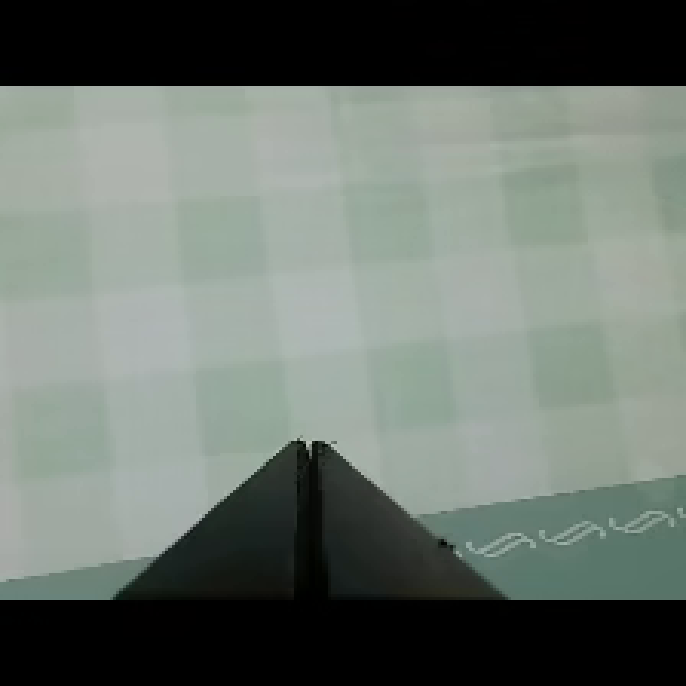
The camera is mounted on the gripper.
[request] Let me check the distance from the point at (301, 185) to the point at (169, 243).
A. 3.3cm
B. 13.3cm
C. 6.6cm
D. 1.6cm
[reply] C. 6.6cm
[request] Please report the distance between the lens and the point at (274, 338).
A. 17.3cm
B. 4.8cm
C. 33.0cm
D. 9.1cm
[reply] C. 33.0cm
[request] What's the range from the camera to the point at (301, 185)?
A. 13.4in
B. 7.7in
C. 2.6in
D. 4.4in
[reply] A. 13.4in
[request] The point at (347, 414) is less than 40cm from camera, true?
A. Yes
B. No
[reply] A. Yes
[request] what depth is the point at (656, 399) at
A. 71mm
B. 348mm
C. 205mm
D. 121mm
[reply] B. 348mm
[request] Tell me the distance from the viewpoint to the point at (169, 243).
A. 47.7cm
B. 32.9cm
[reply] B. 32.9cm
